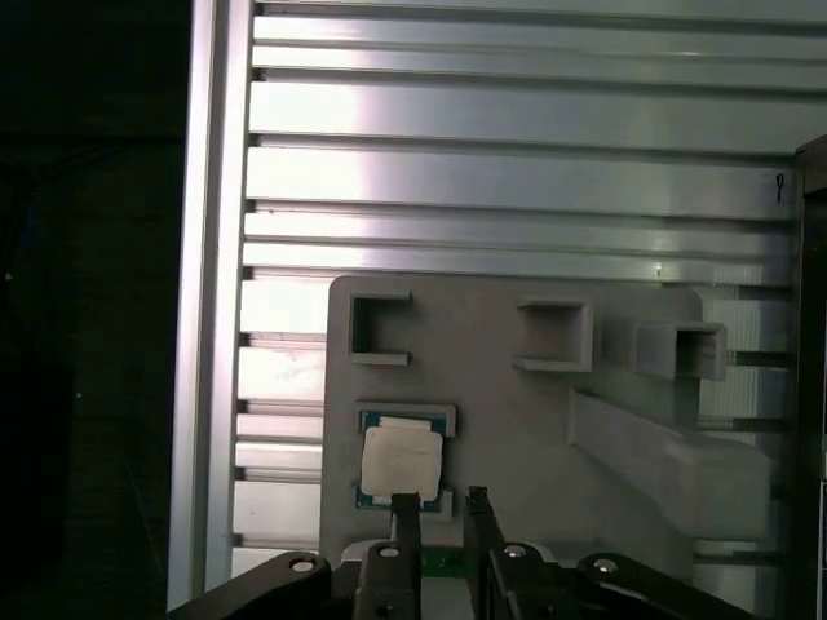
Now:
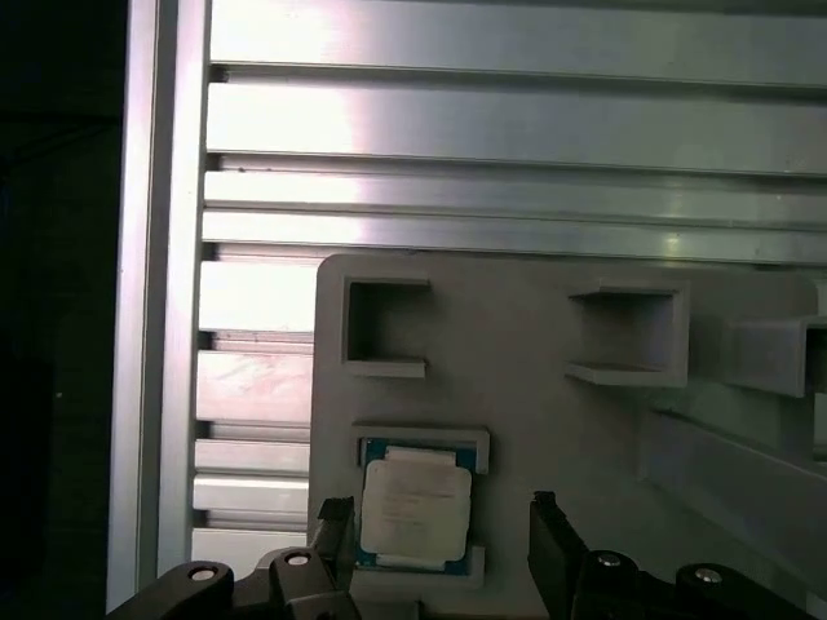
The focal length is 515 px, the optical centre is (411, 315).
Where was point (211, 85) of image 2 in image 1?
[249, 149]
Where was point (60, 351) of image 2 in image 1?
[79, 355]
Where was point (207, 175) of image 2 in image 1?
[246, 215]
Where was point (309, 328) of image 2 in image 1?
[323, 331]
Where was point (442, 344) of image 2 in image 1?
[422, 342]
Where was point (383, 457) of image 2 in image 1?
[377, 425]
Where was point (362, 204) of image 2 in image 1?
[364, 238]
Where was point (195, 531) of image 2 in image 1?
[236, 483]
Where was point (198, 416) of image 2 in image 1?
[239, 396]
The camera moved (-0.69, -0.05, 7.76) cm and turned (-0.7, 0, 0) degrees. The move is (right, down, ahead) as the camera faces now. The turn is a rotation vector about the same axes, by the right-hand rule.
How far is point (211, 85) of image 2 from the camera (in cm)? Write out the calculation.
In image 1: (249, 149)
Lens distortion: small
Without the rotation = (249, 149) rotated by (0.7, 0, 0) degrees = (248, 142)
Disparity in y = 142 - 85 = 57 px
Pixels from centre = 142 - 315 = -173 px
Depth = (focal length * move down - pixels from centre * move ahead) / disparity = (515 * (-0.05) - (-173) * 7.76) / 57 = (-25.75 - (-1342.48)) / 57 = 1316.73 / 57 = 23.1 cm
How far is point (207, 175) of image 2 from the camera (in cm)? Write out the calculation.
In image 1: (246, 215)
Lens distortion: small
Without the rotation = (246, 215) rotated by (0.7, 0, 0) degrees = (246, 208)
Disparity in x = 246 - 207 = 39 px
Pixels from centre = 246 - 411 = -165 px
Depth = (focal length * move right - pixels from centre * move ahead) / disparity = (515 * (-0.69) - (-165) * 7.76) / 39 = (-355.35 - (-1280.4)) / 39 = 925.05 / 39 = 23.7 cm
